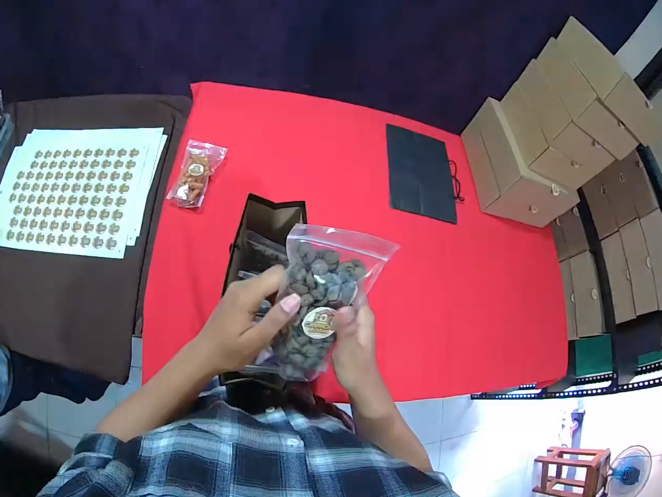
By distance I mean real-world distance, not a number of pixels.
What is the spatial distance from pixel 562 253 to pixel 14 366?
5.791 feet

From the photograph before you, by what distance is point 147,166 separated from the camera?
707 mm

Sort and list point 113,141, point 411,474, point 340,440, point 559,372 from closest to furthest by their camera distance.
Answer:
point 411,474, point 340,440, point 113,141, point 559,372

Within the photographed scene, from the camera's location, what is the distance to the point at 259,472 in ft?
0.713

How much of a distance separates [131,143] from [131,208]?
21.2 cm

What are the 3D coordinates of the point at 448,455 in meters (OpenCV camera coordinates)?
(0.725, 1.141, 1.451)

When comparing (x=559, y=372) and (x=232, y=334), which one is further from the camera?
(x=559, y=372)

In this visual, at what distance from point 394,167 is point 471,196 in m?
0.269

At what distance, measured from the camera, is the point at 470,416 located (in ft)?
5.209

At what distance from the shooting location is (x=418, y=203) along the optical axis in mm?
844

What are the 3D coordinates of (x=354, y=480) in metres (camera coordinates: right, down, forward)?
(0.031, 0.211, 0.237)

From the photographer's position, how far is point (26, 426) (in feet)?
2.757

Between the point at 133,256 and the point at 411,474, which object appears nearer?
the point at 411,474

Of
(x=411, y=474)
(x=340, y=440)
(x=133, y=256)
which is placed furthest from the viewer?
(x=133, y=256)

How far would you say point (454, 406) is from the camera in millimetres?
1539

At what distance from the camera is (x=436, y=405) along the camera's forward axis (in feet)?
4.914

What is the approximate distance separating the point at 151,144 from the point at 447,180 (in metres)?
0.847

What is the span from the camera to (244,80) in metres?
0.777

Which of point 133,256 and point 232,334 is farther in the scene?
point 133,256

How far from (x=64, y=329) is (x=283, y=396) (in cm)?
52.2

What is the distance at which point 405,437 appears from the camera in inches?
14.18

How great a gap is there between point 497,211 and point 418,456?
763 millimetres

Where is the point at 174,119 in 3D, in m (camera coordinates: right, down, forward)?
(-0.427, -0.372, 0.768)
